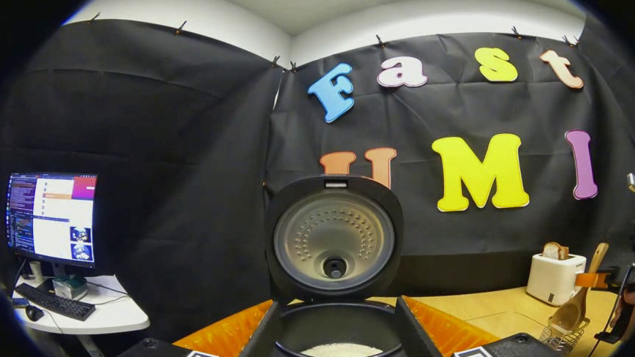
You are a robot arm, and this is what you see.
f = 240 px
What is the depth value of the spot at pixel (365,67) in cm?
97.8 cm
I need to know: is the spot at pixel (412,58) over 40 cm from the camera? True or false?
true
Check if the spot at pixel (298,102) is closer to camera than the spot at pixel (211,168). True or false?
false
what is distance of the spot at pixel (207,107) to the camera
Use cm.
87.3 cm
